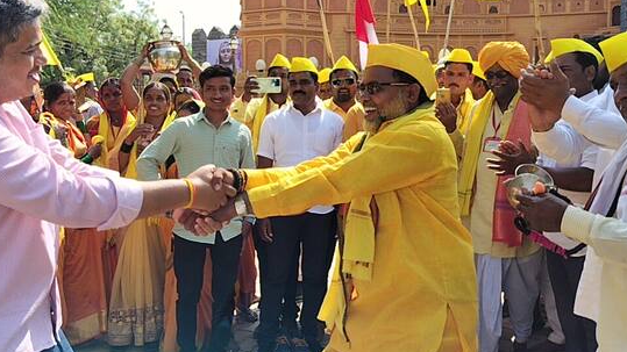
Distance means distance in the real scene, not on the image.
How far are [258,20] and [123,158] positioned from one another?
109 ft

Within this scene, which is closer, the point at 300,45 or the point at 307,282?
the point at 307,282

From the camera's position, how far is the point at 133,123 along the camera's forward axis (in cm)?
623

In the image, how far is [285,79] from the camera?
24.9 ft

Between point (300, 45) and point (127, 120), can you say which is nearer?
point (127, 120)

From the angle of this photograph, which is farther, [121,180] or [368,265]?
[368,265]

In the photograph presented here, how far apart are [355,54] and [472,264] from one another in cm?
3578

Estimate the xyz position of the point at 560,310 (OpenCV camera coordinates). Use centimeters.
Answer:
(169, 92, 480)

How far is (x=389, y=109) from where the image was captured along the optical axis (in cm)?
338

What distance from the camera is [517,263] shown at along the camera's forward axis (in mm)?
5494

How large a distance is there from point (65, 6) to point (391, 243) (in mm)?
12526

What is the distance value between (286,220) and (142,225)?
1238mm

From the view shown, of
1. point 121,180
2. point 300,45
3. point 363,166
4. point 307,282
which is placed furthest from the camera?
point 300,45

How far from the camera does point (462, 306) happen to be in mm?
3241

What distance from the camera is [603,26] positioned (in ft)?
124

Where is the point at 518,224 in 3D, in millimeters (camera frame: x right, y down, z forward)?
(923, 220, 3155)

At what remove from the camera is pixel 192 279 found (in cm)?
533

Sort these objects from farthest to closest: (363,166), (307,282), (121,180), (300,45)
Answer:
(300,45) → (307,282) → (363,166) → (121,180)

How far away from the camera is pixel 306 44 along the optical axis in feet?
125

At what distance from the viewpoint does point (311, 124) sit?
608 centimetres

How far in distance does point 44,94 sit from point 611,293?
210 inches

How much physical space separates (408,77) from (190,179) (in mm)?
1253

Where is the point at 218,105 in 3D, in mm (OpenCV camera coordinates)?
(-735, -547, 5384)
